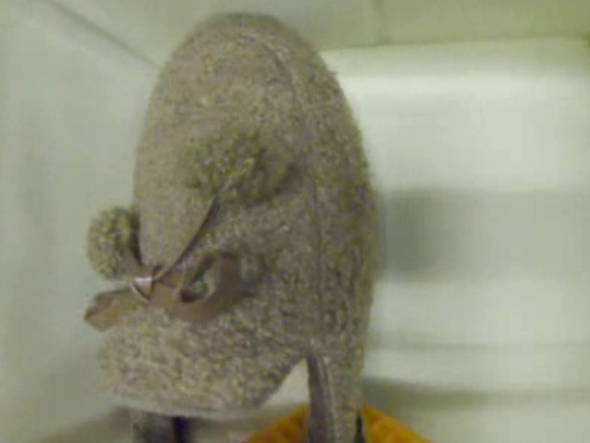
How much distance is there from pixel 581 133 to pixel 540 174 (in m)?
0.026

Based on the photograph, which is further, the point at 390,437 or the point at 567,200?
the point at 567,200

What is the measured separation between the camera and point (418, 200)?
0.167 m

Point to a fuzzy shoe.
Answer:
[248, 224]

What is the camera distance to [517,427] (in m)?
0.147

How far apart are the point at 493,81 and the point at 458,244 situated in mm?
72

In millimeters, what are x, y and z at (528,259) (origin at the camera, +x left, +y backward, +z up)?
(-80, -155, -16)

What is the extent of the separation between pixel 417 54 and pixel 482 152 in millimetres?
51

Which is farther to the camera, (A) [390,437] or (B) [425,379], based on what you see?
(B) [425,379]

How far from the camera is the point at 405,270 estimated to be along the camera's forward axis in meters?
0.163

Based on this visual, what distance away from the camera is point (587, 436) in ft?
0.457

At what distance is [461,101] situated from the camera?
168 millimetres

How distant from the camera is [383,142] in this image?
0.171m

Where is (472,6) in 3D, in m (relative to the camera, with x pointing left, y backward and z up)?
(-0.055, -0.136, 0.079)

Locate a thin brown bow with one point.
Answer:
[166,290]

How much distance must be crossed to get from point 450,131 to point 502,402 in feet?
0.372

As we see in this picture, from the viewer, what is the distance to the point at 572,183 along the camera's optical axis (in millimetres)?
155

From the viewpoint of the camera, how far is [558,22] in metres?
0.138
